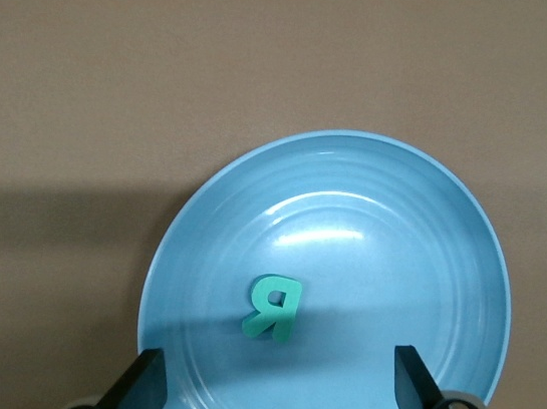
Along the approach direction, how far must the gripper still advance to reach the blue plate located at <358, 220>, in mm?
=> 60
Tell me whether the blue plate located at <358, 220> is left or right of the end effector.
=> right
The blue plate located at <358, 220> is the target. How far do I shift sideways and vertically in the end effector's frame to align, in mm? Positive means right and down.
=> [41, -48]
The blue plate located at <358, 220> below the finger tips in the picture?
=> no
